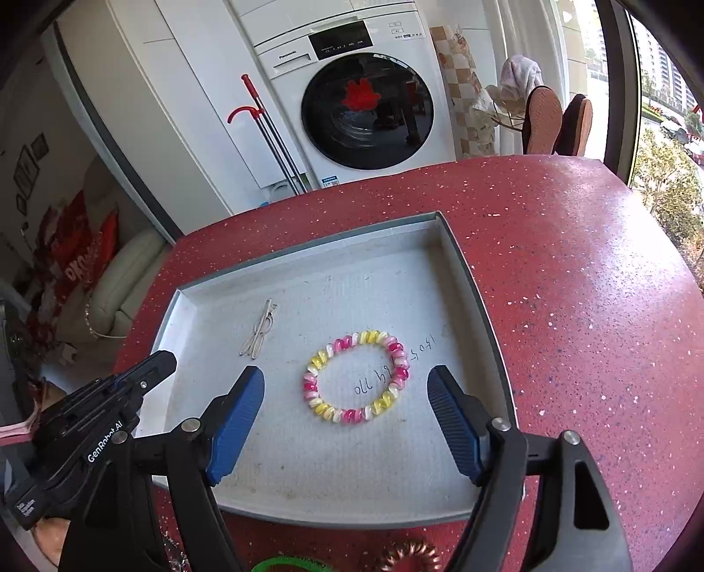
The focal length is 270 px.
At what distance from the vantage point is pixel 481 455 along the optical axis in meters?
0.063

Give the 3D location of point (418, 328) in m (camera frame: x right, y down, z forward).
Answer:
(0.052, 0.020, 0.187)

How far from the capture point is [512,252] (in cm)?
20.1

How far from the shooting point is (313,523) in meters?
0.102

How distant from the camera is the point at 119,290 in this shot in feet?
2.413

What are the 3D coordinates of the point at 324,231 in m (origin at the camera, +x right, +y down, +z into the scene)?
(-0.023, -0.078, 0.302)

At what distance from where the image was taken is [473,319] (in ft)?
0.524

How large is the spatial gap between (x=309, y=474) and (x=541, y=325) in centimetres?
19.0

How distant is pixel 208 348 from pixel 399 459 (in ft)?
0.671

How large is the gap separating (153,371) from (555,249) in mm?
346

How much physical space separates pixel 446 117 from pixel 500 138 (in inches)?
9.45

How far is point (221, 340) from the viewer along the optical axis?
24.5 centimetres

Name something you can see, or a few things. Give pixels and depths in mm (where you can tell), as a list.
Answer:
- green ring [293, 563]
- red speckled table [572, 272]: 167 mm
- shallow grey tray [396, 293]: 211 mm
- copper coil hair tie [408, 551]

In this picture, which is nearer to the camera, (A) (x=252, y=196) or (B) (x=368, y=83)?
(B) (x=368, y=83)

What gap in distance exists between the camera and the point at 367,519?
0.120 m

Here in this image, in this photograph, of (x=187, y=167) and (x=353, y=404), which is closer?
(x=353, y=404)

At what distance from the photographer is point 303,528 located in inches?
5.00

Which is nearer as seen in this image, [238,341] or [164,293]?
[238,341]
